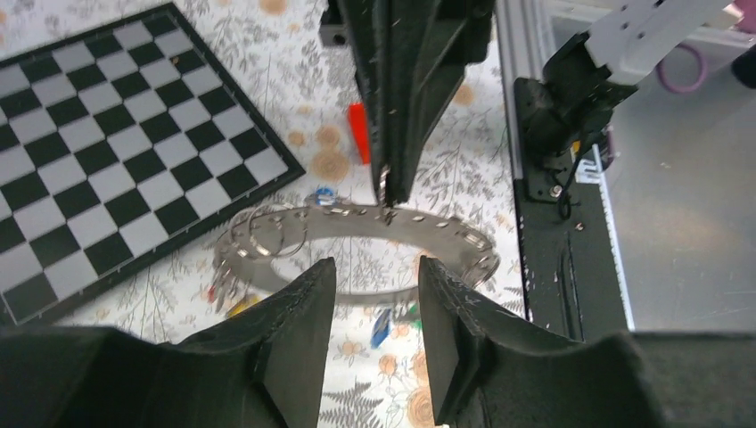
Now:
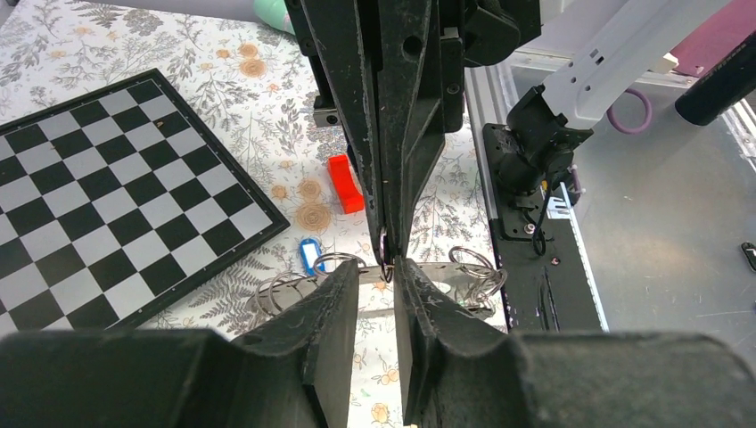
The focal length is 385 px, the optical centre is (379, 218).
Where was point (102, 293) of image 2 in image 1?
[118, 230]
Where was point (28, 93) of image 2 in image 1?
[43, 23]
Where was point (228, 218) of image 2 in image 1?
[243, 162]
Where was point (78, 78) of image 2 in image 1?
[92, 10]
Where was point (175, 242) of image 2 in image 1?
[189, 184]
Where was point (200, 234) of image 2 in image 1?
[214, 177]
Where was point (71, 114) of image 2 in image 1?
[86, 46]
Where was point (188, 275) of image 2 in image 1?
[202, 217]
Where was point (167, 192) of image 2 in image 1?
[182, 132]
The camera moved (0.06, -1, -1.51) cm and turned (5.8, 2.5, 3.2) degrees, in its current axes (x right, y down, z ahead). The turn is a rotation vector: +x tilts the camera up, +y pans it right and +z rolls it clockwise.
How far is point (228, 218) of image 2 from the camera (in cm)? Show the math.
Same point in image 1: (243, 162)
Lens distortion: small
Without the rotation = (243, 162) rotated by (-5.8, -2.5, -3.2) degrees = (223, 209)
Parallax in y = 209 - 218 = -9 px, too small to triangulate
Depth ≈ 44.4 cm
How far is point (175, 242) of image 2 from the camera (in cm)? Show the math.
Same point in image 1: (189, 184)
Lens distortion: small
Without the rotation = (189, 184) rotated by (-5.8, -2.5, -3.2) degrees = (168, 234)
Parallax in y = 234 - 242 = -8 px, too small to triangulate
Depth ≈ 41.9 cm
